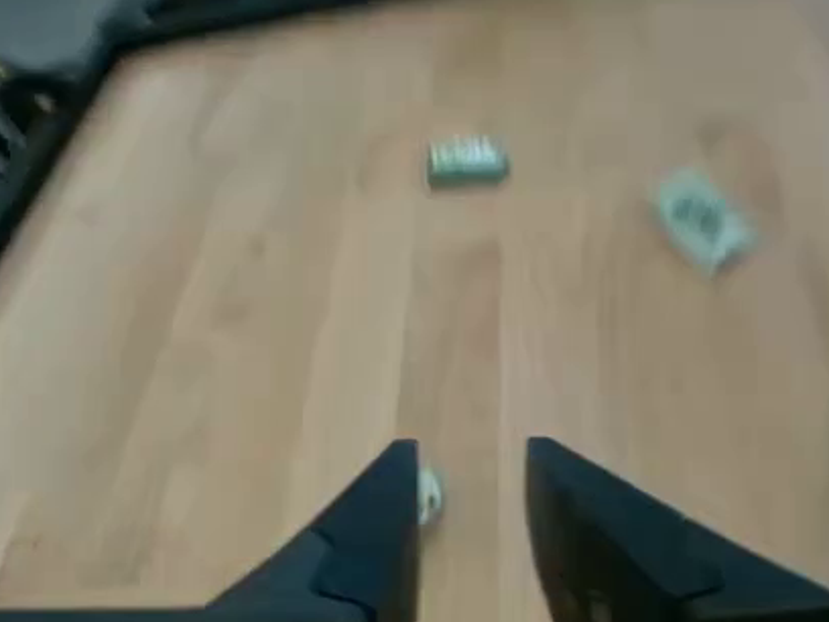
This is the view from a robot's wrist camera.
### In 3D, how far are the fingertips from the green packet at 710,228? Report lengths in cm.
The gap is 27 cm.

